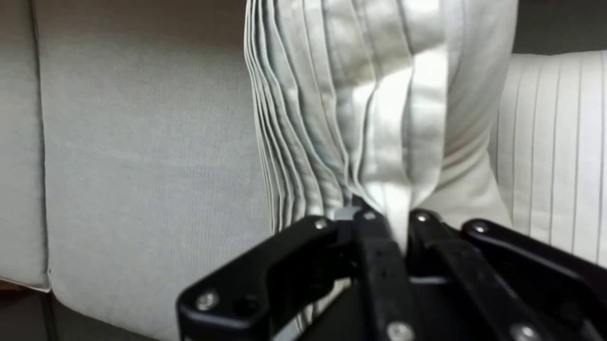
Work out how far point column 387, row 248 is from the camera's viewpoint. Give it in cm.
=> 10 cm
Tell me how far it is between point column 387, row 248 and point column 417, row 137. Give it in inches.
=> 2 in
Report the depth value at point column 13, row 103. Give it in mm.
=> 557 mm
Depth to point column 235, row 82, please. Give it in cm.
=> 42 cm
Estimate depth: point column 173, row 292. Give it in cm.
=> 54 cm
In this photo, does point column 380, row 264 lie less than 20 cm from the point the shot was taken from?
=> yes
